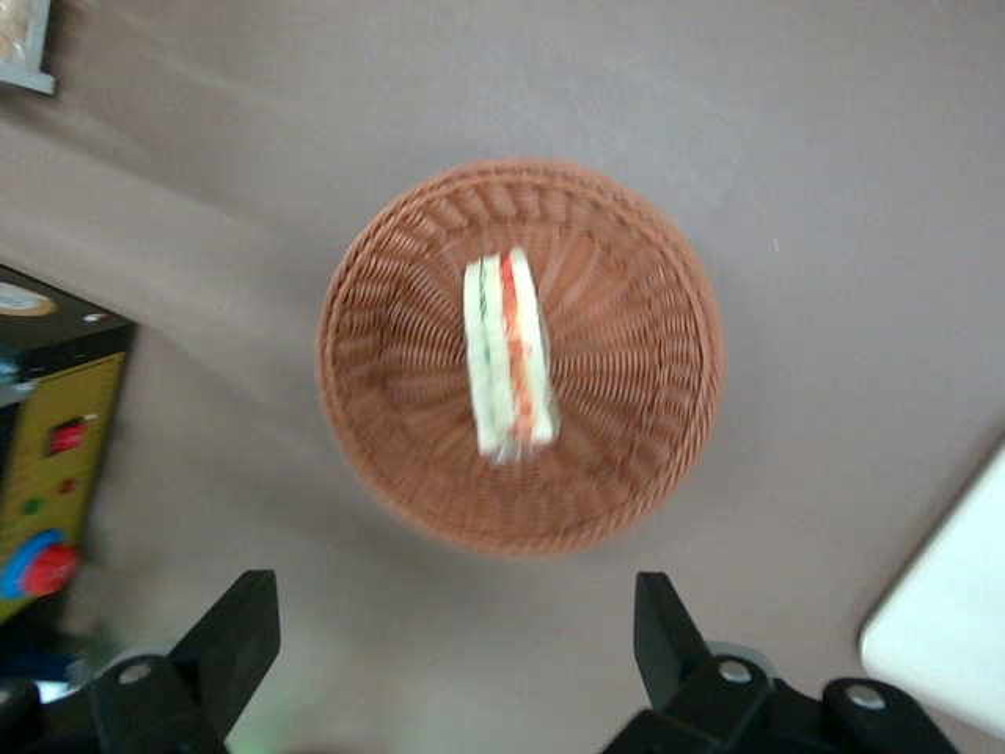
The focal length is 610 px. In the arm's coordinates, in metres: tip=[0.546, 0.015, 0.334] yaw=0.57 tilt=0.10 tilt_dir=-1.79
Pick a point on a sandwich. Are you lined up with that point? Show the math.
Sandwich: at (509, 358)
Going straight down, the gripper lands at: (510, 384)
Error right in the image ≈ -0.001 m
Error up in the image ≈ 0.014 m
Image right, in the arm's axes = (cos(yaw), sin(yaw)) = (cos(0.57), sin(0.57)) = (0.842, 0.540)
Image up, in the arm's axes = (-sin(yaw), cos(yaw)) = (-0.540, 0.842)
Move = error right × image right + error up × image up = -0.001 × (0.842, 0.540) + 0.014 × (-0.540, 0.842) = (-0.008, 0.011) m
Goal = tip + move = (0.546, 0.015) + (-0.008, 0.011) = (0.538, 0.026) m
Length of the move = √((-0.008)² + 0.011²) = 0.014 m
Lined up (within 0.02 m)? 0.014 < 0.02, so yes
